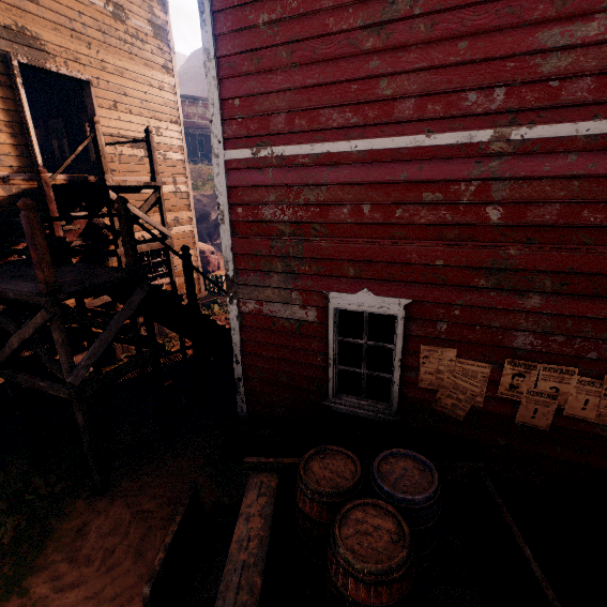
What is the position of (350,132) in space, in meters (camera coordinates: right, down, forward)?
(0.51, -1.84, 3.71)

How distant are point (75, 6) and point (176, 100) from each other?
3231mm

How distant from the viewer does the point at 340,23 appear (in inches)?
136

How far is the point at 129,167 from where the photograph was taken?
9.68 meters

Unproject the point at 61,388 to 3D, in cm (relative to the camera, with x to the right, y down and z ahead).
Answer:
(-344, 121, 486)

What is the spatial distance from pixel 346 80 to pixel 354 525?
4.19 meters

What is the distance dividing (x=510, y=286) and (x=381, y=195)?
1637 millimetres

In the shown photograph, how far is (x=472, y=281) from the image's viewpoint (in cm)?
365

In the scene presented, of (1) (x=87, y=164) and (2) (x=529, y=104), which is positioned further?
(1) (x=87, y=164)

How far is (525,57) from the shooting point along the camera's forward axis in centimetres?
298

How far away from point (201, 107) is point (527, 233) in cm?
4424

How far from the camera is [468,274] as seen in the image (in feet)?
12.0

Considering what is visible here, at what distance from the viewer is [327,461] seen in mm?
3440

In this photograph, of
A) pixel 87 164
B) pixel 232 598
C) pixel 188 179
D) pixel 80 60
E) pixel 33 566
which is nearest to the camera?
pixel 232 598

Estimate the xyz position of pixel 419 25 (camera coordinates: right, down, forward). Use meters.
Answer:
(1.07, -2.57, 3.20)

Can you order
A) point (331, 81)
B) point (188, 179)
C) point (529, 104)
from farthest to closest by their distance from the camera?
point (188, 179)
point (331, 81)
point (529, 104)

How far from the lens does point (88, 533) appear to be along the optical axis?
4.86 m

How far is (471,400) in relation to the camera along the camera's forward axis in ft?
13.2

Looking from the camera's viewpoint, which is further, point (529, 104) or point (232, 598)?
point (529, 104)

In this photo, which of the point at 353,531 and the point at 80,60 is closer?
the point at 353,531

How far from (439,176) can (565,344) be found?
7.02ft

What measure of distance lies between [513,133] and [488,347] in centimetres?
214

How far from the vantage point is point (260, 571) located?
9.43 ft
